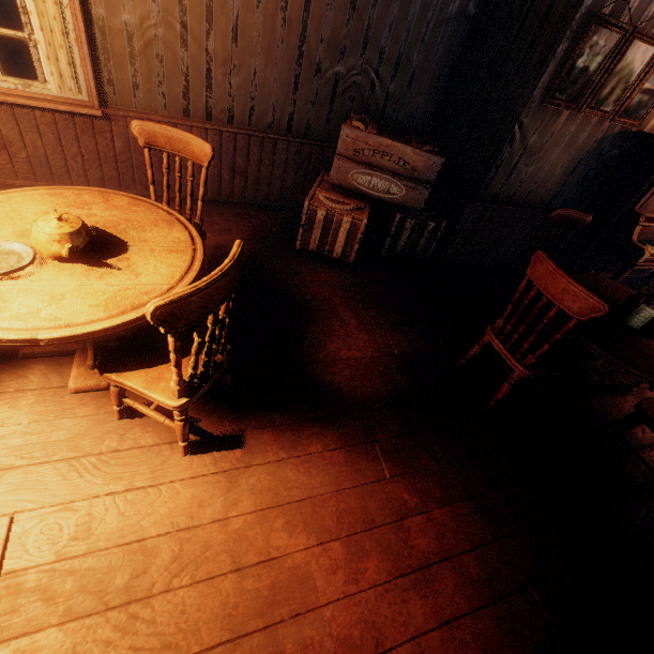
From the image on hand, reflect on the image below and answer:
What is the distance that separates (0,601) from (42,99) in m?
3.80

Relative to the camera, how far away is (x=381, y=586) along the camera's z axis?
1802mm

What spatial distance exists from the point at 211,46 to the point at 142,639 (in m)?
4.37

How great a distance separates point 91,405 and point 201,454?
755mm

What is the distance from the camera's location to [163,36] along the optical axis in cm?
307

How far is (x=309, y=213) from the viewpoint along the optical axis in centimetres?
355

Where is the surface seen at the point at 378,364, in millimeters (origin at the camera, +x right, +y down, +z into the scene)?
(434, 313, 2913)

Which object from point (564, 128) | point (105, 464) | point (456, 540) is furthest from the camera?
point (564, 128)

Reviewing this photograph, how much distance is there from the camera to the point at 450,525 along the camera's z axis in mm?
2107

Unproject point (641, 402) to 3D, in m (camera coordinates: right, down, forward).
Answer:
(2.30, 0.55, 2.53)

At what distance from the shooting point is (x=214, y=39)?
10.4 ft

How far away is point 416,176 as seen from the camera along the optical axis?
354 cm

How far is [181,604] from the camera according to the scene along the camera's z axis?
5.14ft

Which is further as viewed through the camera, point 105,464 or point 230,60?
point 230,60

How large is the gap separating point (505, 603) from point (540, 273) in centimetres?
194

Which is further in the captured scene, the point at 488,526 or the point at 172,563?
the point at 488,526

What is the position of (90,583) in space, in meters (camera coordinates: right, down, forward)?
(-1.06, 1.15, 1.54)

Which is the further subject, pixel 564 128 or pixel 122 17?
pixel 564 128

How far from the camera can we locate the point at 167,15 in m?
2.98

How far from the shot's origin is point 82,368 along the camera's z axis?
86.1 inches

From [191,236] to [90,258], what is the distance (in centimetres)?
58

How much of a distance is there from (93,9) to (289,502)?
4.15 m

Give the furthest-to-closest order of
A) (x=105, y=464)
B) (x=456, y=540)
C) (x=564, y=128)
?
(x=564, y=128) → (x=456, y=540) → (x=105, y=464)
